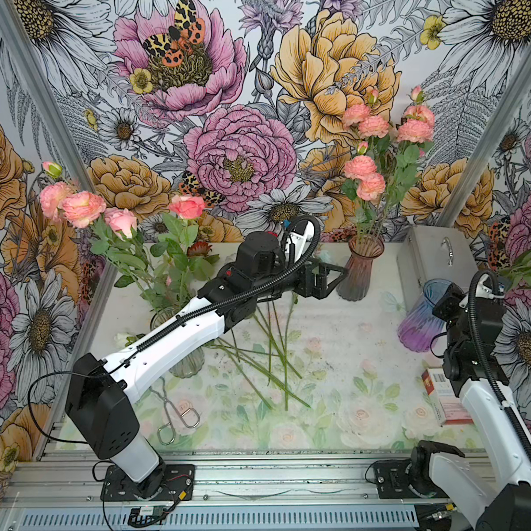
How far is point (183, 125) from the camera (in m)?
0.937
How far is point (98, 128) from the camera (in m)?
0.938
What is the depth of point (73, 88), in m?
0.862
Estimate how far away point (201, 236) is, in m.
1.261
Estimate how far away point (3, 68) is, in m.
0.740
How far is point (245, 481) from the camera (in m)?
0.768
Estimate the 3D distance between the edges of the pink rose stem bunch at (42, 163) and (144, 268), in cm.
26.1
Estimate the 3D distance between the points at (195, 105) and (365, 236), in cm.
59.2
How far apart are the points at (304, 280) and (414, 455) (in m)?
0.438
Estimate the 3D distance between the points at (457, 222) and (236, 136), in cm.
78.6
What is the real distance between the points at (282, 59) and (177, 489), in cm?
103.0
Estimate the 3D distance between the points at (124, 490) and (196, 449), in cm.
17.0
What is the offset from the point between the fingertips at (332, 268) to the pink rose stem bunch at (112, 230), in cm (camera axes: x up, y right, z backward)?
7.5, -44.3, 3.6
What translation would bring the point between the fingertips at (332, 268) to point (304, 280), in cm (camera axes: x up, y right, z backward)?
-2.4, -6.8, 8.2
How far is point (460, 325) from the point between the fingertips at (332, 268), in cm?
25.9
